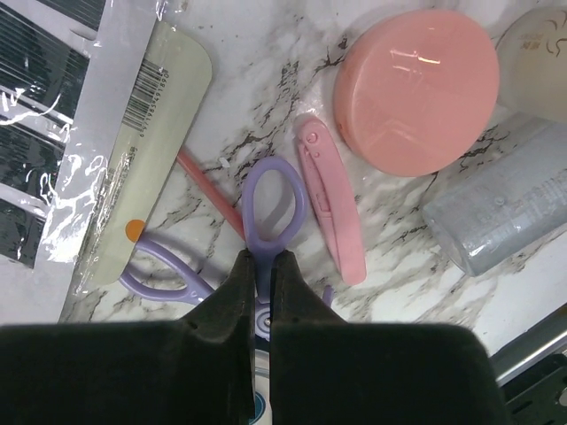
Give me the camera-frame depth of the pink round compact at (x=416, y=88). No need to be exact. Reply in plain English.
The camera's distance to the pink round compact at (x=416, y=88) comes out to 4 in.
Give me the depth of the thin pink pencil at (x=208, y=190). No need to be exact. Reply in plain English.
Along the camera's viewing axis, the thin pink pencil at (x=208, y=190) is 5 in out.
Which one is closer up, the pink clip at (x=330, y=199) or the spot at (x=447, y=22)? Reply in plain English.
Between the spot at (x=447, y=22) and the pink clip at (x=330, y=199), the nearer to the camera turns out to be the spot at (x=447, y=22).
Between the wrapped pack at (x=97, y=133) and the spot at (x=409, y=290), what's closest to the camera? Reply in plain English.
Depth-wise, of the wrapped pack at (x=97, y=133) and the spot at (x=409, y=290), the nearer is the wrapped pack at (x=97, y=133).
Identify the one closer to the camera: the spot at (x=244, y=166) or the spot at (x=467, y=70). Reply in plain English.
In this photo, of the spot at (x=244, y=166) and the spot at (x=467, y=70), the one closer to the camera is the spot at (x=467, y=70).
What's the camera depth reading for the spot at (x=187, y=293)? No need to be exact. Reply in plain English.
Measured from the camera, the spot at (x=187, y=293) is 6 in away.
